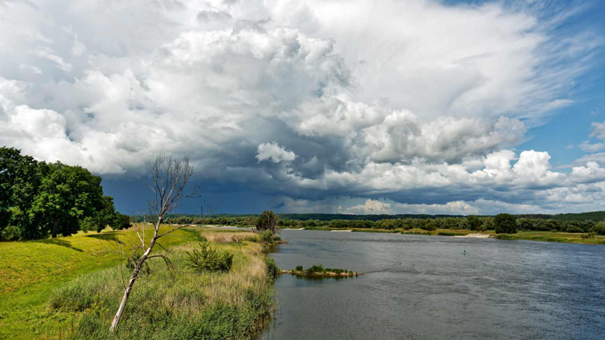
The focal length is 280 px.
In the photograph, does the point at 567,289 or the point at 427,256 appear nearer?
the point at 567,289

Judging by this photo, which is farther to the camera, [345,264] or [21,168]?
[345,264]

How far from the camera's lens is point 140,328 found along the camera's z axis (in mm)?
14180

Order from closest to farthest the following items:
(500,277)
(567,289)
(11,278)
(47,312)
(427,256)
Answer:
1. (47,312)
2. (11,278)
3. (567,289)
4. (500,277)
5. (427,256)

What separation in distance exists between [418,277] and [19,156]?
52.5 meters

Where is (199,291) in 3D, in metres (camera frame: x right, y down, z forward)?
(-6.92, 8.16, 18.89)

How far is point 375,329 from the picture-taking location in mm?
19609

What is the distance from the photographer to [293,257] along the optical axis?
53750mm

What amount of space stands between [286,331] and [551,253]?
262 feet

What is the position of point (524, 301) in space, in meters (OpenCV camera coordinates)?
(21.97, 13.03, 27.83)

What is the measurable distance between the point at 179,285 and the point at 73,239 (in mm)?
25413

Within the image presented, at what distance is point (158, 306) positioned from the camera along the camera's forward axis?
1628cm

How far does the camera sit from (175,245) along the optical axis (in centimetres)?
5241

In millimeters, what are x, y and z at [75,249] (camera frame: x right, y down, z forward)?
(-25938, 9034, 32094)

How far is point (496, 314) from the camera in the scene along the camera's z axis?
23.7 meters

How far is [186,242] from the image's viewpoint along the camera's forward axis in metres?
59.2

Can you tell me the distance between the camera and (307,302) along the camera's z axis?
25188mm

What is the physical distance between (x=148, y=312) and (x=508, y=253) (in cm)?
7863

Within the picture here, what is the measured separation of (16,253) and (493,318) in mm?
41442

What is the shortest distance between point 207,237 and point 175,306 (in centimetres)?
5136

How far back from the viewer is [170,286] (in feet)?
68.2

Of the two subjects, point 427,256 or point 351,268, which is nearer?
point 351,268

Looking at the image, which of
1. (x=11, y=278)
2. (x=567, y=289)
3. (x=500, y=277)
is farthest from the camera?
(x=500, y=277)
